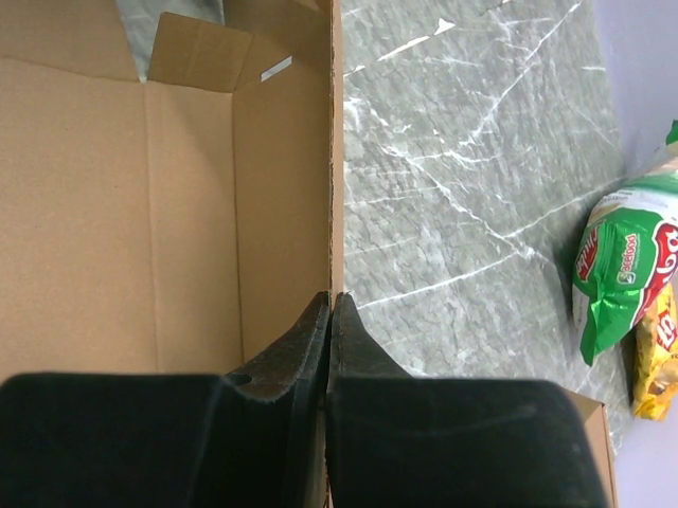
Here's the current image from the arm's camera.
Query: At what distance from the camera does the surface at <87, 23> appear?
[A] 36.0 cm
[B] 19.2 cm
Result: [B]
Query: How much distance separates the camera from the surface at <320, 195>?
[A] 2.4 cm
[B] 17.4 cm
[C] 9.0 cm
[D] 4.7 cm
Result: [B]
Query: Estimate how far from the lens the surface at <272, 312> is.
[A] 21.1 cm
[B] 13.7 cm
Result: [A]
Query: What's the depth of the surface at <605, 112> in this frame?
[A] 36.7 cm
[B] 110.0 cm
[C] 76.3 cm
[D] 52.9 cm
Result: [D]
